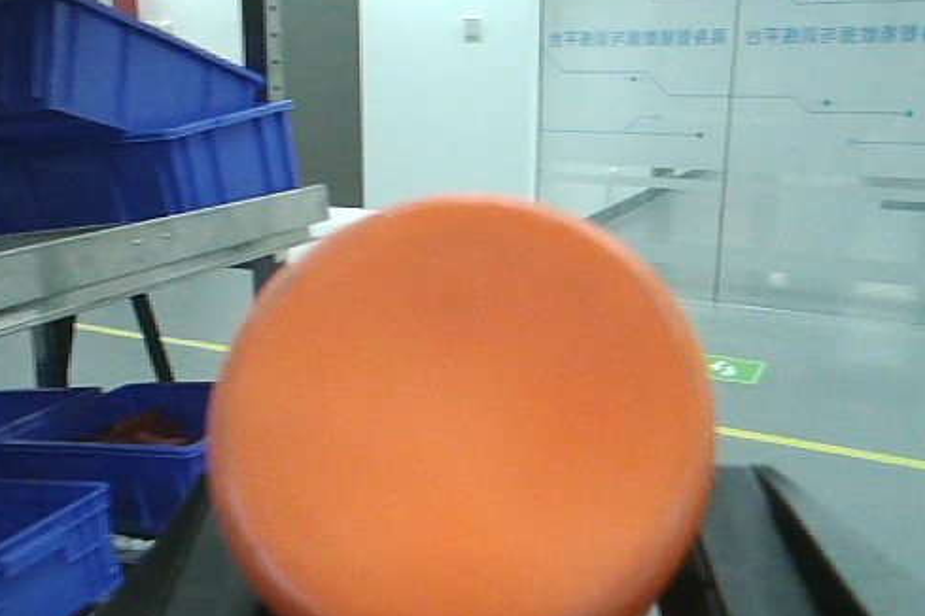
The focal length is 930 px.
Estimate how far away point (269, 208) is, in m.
1.113
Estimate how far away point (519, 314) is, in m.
0.082
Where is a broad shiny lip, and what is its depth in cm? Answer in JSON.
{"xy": [76, 259], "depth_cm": 102.6}
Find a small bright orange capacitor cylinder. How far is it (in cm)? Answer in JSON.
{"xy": [460, 424], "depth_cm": 8.0}
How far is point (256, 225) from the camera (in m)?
1.100
